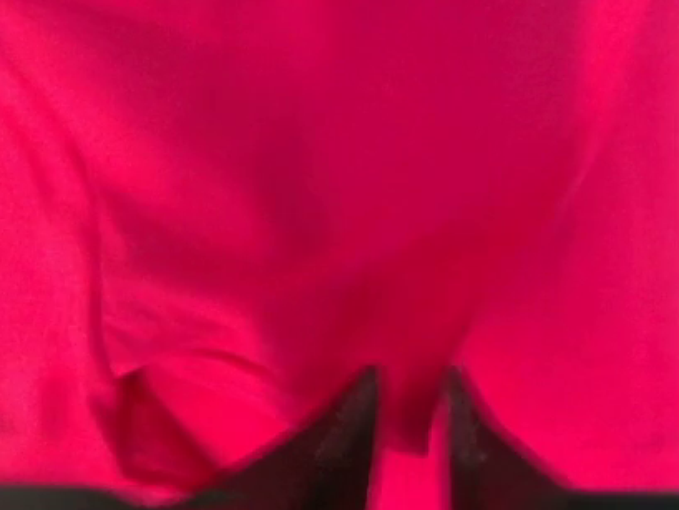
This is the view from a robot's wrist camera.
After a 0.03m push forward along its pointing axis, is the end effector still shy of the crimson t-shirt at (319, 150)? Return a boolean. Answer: True
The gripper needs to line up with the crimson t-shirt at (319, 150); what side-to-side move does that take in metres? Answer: left: 0.024
